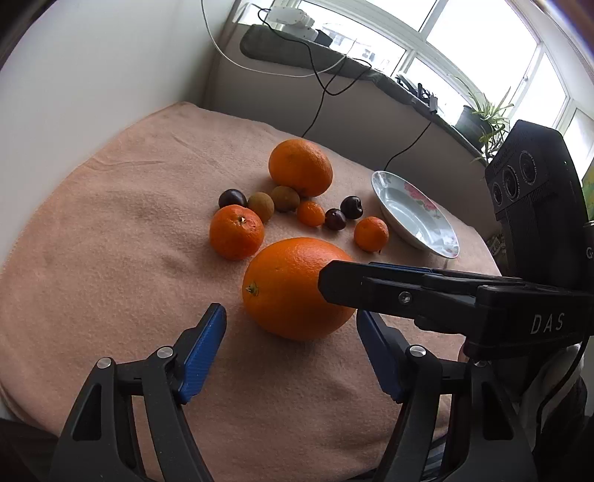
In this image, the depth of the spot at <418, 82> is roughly 91 centimetres.
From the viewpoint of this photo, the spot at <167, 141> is 23 centimetres away.
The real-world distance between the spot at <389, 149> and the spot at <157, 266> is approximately 57 centimetres.
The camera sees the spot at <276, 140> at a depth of 33 centimetres.
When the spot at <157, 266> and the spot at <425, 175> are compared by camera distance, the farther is the spot at <425, 175>.
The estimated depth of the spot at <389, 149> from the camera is 51 centimetres.
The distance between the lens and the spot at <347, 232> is 25 centimetres.
